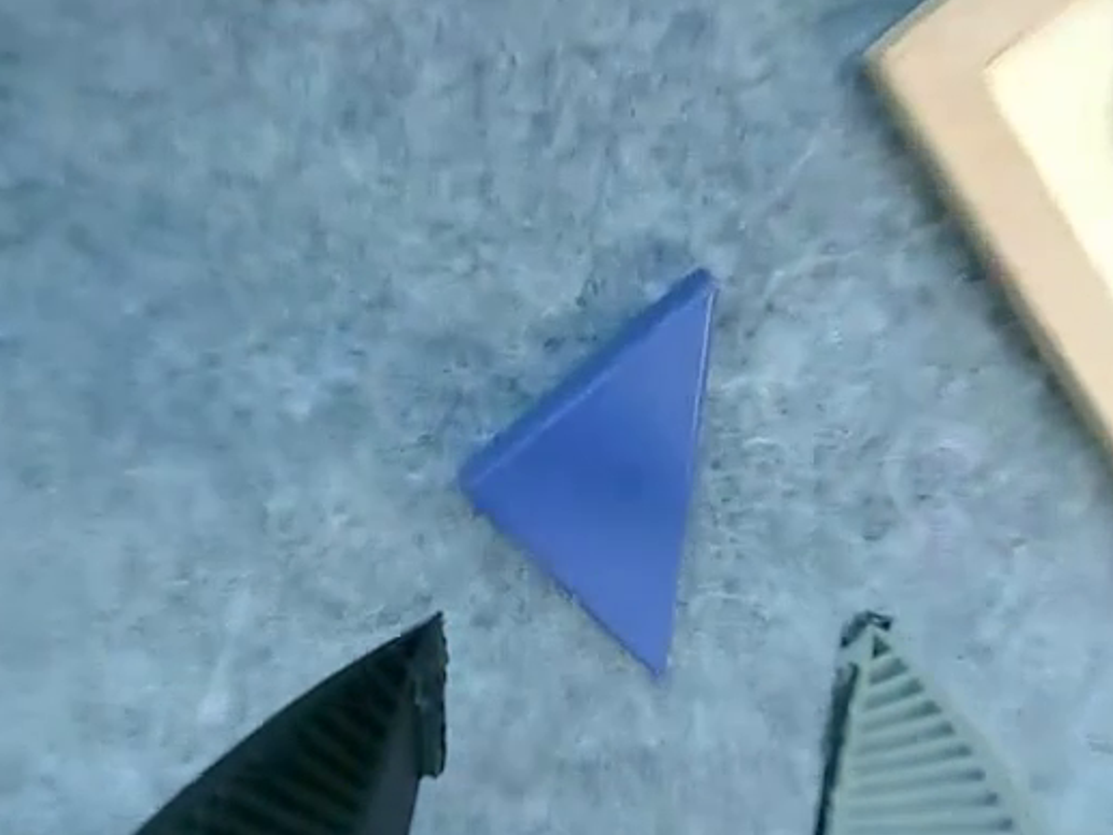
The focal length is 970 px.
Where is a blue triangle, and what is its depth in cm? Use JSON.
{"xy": [586, 478], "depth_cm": 14.4}
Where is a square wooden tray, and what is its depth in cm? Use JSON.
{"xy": [1023, 85], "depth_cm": 12.9}
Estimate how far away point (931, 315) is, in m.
0.143
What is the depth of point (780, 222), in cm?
13.8
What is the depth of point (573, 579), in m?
0.153
